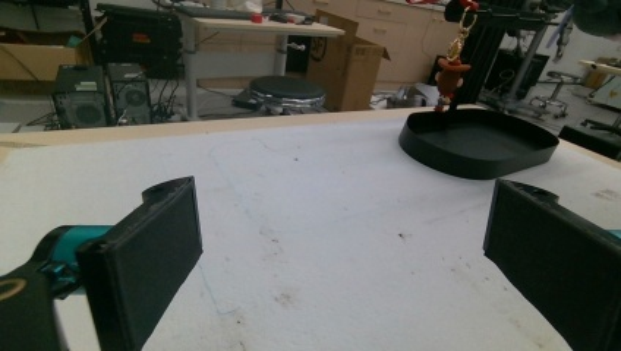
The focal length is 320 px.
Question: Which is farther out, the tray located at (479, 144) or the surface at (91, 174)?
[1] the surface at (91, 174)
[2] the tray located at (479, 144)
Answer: [2] the tray located at (479, 144)

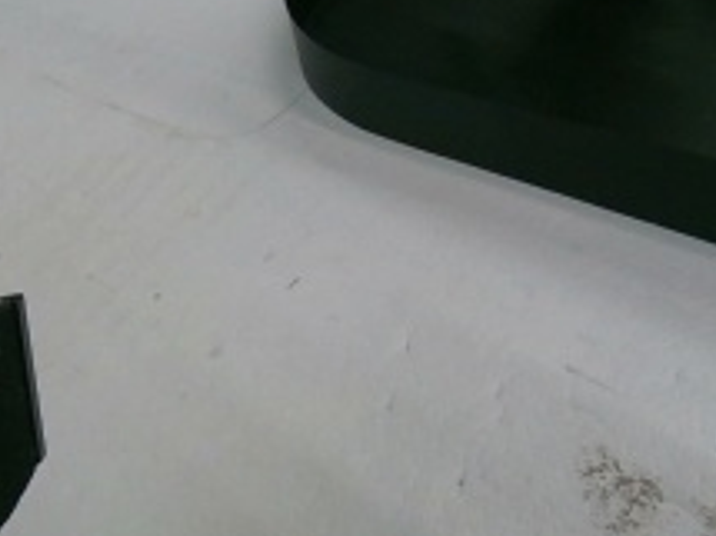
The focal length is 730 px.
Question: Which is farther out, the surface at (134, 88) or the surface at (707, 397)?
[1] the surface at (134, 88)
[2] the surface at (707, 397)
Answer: [1] the surface at (134, 88)

